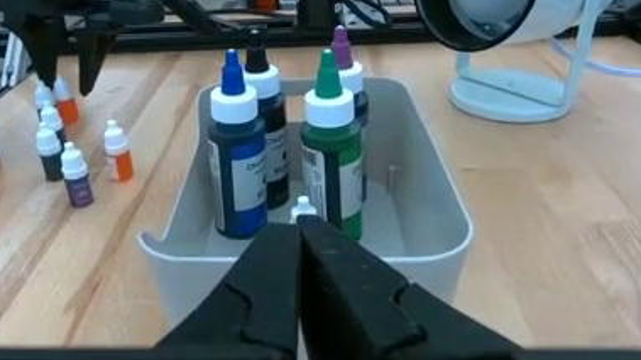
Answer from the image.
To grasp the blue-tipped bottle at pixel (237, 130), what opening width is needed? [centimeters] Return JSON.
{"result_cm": 3.3}

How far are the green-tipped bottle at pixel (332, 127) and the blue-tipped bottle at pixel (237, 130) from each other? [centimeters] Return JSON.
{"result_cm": 5.4}

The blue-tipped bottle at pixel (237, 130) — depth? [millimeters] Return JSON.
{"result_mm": 313}

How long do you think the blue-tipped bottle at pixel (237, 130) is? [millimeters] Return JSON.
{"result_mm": 115}

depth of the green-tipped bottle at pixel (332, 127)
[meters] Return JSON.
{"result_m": 0.299}

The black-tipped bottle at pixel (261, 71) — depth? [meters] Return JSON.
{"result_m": 0.340}

